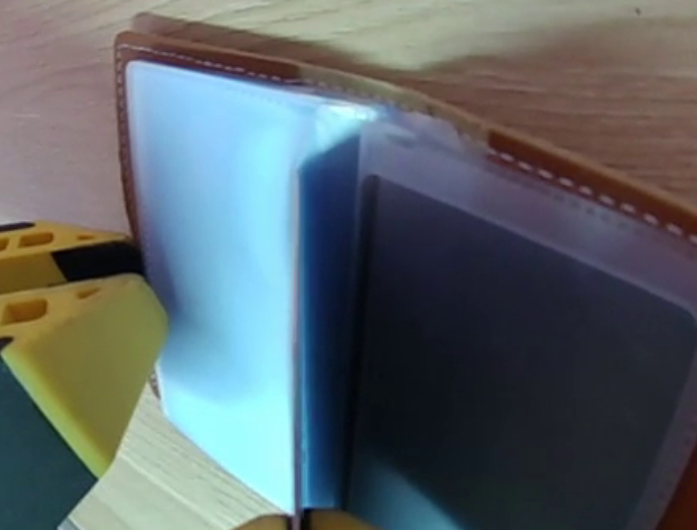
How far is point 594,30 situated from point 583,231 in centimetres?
2.6

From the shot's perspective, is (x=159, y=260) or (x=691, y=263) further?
(x=159, y=260)

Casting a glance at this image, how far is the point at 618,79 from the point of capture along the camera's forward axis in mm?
77

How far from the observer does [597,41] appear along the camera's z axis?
7.7cm

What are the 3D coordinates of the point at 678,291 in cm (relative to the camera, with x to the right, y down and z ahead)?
(4.0, 0.4, 7.4)

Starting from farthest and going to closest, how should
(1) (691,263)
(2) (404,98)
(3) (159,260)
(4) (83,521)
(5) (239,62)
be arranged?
(4) (83,521)
(3) (159,260)
(5) (239,62)
(2) (404,98)
(1) (691,263)

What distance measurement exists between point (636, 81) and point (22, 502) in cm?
13.5

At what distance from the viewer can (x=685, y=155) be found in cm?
7.5

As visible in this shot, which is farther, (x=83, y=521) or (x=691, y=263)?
(x=83, y=521)

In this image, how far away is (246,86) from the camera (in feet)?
0.383

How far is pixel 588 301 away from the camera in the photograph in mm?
82

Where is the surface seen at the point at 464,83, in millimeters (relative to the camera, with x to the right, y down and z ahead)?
(17, -26, 93)

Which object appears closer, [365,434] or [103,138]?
[365,434]

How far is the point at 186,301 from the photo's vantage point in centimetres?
14.9

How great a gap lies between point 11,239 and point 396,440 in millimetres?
114

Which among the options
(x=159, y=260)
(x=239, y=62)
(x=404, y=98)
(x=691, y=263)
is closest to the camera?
(x=691, y=263)

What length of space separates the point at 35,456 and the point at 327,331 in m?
0.065

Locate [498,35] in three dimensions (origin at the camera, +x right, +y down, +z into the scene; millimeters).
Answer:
(21, -31, 87)

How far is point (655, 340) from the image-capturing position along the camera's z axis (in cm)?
7.7

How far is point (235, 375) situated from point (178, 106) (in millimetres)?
59

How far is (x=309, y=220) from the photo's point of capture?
4.11 inches

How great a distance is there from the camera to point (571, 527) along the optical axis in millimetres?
92

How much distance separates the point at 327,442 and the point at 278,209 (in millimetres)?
43
